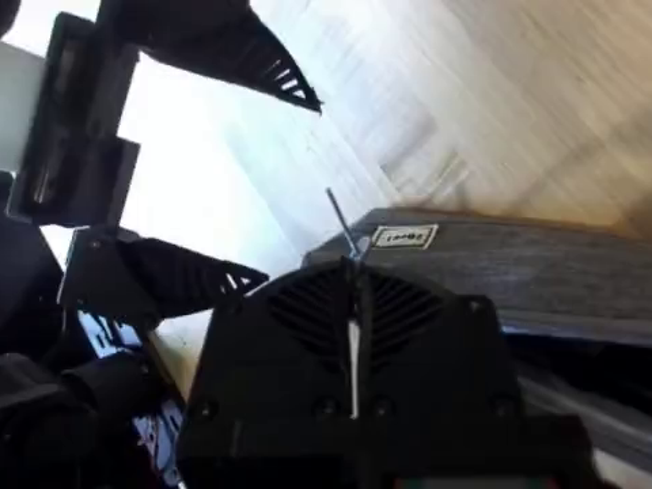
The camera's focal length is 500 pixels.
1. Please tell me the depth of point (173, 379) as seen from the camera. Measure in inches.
18.3 in or so.
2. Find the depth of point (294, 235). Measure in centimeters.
Approximately 36.7 cm.
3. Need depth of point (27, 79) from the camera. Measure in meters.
It's roughly 0.231 m from the lens.
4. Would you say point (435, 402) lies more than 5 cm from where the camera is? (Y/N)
Y
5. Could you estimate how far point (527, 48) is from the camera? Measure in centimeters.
26.2 cm or so.
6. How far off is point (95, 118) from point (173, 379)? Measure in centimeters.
They're about 28.5 cm apart.
